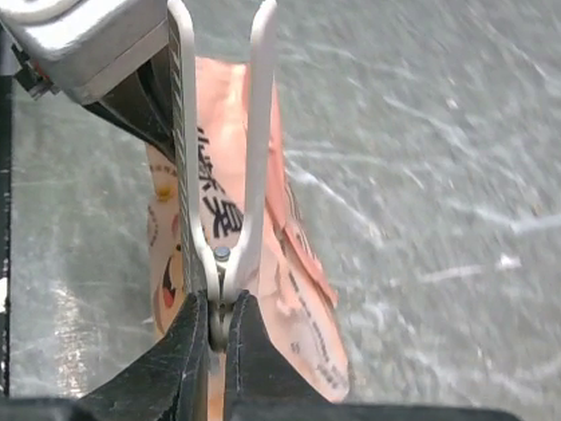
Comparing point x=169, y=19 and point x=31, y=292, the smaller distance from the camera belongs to point x=169, y=19.
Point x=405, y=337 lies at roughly 42.2 cm from the camera.
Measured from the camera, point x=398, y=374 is 40.5 cm away.
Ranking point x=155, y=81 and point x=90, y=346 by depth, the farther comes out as point x=90, y=346.
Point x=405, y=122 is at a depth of 53.8 cm.
